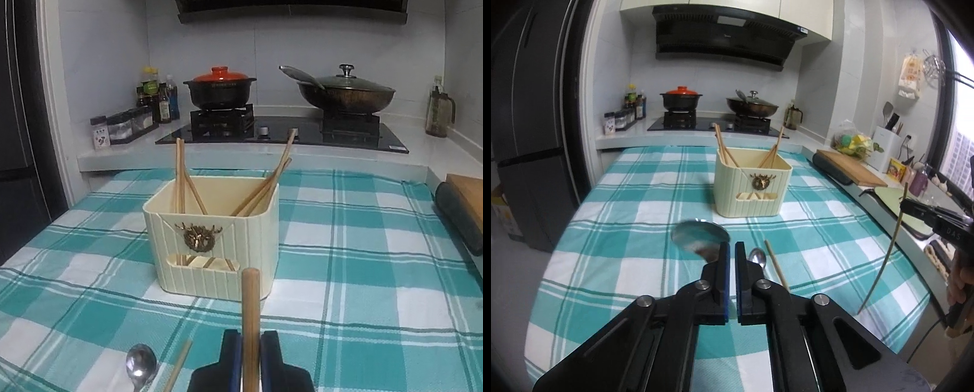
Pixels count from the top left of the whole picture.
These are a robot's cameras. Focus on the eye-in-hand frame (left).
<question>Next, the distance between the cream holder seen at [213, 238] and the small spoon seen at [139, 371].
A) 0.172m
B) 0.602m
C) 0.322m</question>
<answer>A</answer>
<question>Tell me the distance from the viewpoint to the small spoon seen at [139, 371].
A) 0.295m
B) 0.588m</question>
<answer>A</answer>
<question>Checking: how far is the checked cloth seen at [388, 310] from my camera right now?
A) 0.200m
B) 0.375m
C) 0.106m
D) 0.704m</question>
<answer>B</answer>
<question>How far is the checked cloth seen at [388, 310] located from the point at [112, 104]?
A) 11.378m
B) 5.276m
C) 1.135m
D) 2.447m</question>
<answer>C</answer>
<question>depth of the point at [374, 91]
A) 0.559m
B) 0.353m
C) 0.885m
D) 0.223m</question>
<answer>C</answer>
